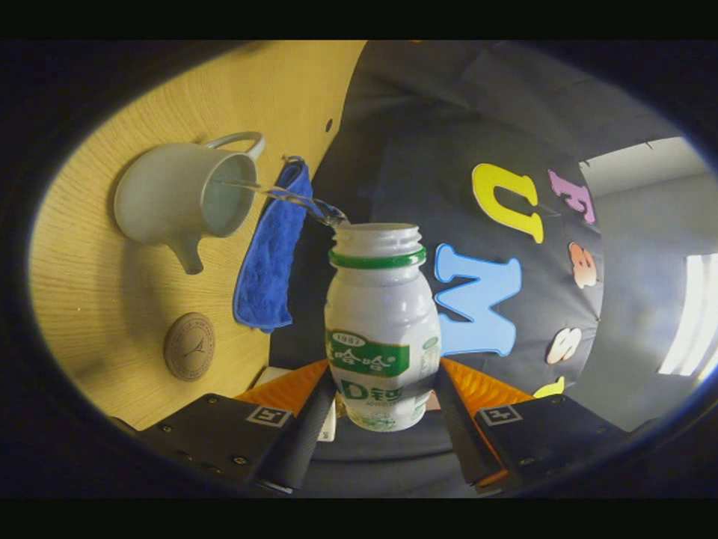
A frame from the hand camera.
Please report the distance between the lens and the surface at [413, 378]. 9.8 cm
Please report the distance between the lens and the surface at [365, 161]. 51.7 cm
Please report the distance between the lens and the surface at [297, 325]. 49.6 cm
